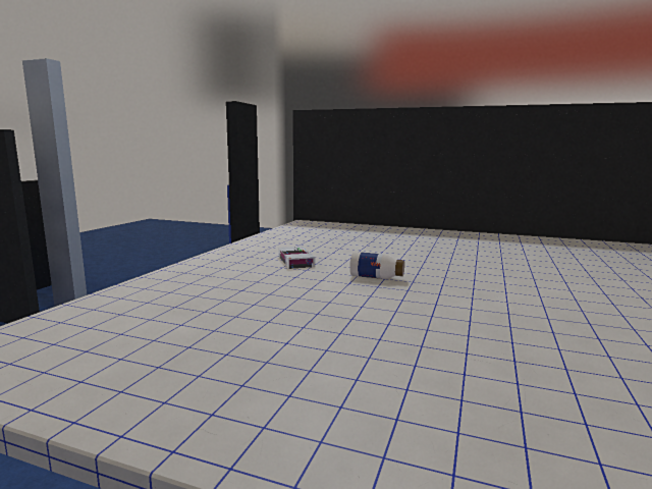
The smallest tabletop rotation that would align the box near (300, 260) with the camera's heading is 18 deg.
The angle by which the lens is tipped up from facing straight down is 78 deg.
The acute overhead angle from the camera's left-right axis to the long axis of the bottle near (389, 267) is 19 deg.
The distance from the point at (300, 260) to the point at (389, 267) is 7.4 inches.
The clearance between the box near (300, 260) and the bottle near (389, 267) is 3.4 inches.
